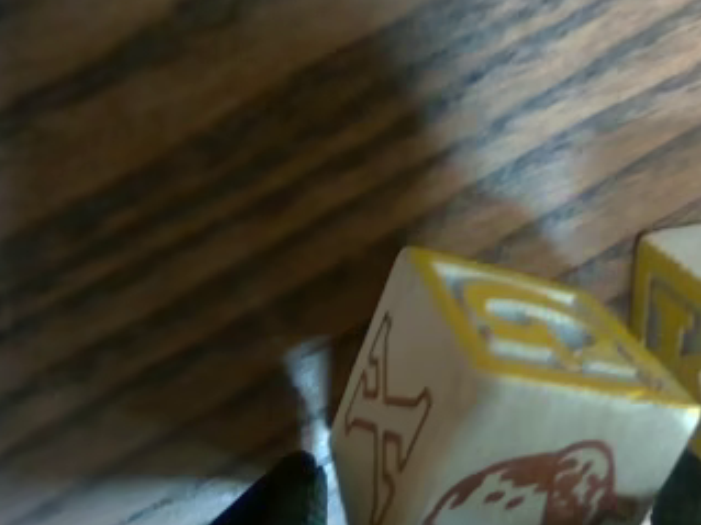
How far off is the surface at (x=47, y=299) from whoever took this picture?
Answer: 8.7 cm
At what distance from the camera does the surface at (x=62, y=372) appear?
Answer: 9.1 cm
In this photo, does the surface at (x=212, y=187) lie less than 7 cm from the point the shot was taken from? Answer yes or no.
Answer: no
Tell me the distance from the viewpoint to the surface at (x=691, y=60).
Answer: 8.7 cm
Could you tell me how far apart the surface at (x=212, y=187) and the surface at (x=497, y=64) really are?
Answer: 3.6 cm
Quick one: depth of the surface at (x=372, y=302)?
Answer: 9.4 cm
